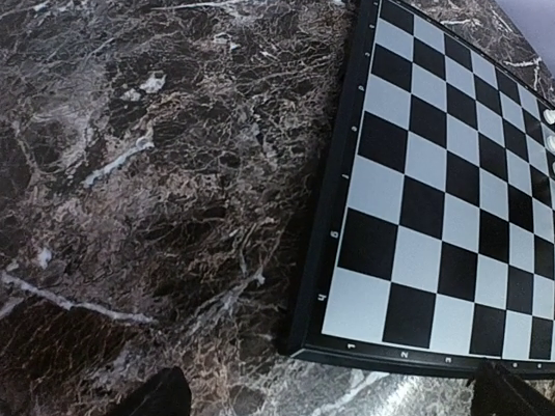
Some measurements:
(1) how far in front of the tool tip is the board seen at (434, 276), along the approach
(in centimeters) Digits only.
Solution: 9.5
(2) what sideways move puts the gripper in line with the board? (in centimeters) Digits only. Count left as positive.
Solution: -5.9
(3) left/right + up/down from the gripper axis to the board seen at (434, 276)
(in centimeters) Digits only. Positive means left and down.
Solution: [-5.9, 3.0]
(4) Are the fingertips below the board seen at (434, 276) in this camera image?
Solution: yes
